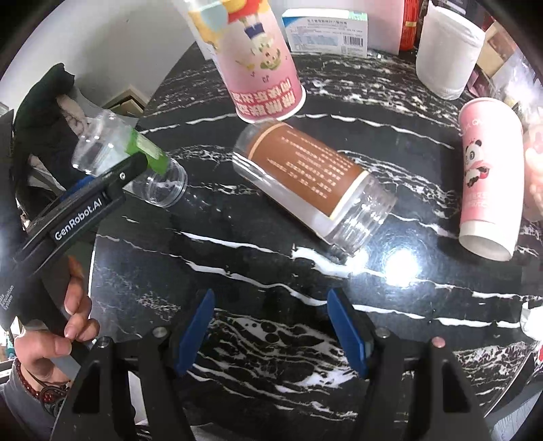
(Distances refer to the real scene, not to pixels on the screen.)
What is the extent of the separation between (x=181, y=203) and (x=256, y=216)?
0.320 feet

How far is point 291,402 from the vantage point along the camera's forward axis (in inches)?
6.00

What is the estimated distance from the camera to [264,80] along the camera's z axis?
159 mm

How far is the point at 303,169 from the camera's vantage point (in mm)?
129

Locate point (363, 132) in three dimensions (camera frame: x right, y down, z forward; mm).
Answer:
(99, -108, 185)

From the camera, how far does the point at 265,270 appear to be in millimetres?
185

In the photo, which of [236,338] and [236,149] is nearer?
[236,149]

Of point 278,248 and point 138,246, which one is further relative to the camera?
point 138,246

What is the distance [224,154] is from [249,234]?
0.102 meters

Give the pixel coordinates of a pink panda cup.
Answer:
(488, 176)

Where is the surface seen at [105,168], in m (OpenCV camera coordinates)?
(-0.140, -0.057, 0.130)

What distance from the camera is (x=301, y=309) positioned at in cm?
17.0

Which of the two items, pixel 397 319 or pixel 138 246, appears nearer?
pixel 397 319

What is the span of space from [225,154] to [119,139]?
0.122 meters

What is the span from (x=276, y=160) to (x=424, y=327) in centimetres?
19.1

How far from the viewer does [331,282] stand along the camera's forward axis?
168mm

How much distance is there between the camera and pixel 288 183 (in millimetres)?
136

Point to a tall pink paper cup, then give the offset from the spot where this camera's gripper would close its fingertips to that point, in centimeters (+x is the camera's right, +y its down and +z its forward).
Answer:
(261, 68), offset (-0.9, -18.7, 1.5)

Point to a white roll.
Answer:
(448,47)

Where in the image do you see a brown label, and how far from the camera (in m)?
[305,172], 0.128 m

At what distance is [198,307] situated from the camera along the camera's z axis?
0.286ft
